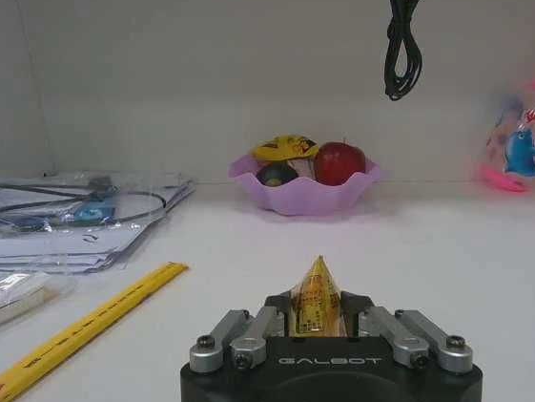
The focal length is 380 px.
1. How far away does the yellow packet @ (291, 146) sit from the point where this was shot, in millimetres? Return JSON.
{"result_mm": 542}
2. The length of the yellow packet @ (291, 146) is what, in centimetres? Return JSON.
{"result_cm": 9.3}
